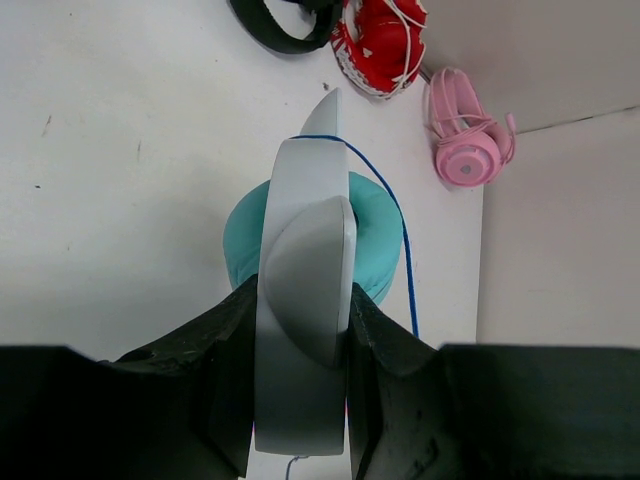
(1) Taking 50 cm as the threshold, is the spot at (230, 80) beyond it from the camera? True or false?
Solution: false
(2) Taking 20 cm as the threshold, is the spot at (62, 168) beyond it from the camera? True or false?
Solution: true
(3) Taking 33 cm as the threshold, is the spot at (375, 292) beyond it from the camera? True or false?
Solution: false
(4) Taking 20 cm as the threshold, is the spot at (322, 52) beyond it from the camera? True or false?
Solution: true
(5) Taking 50 cm as the threshold, is the spot at (635, 248) beyond it from the camera? True or false?
Solution: true
(6) Taking 7.6 cm as the threshold, is the spot at (343, 374) beyond it from the camera? True or false?
Solution: true
(7) Can you estimate how far the spot at (343, 374) is from the spot at (322, 52)?
Solution: 46.8 cm
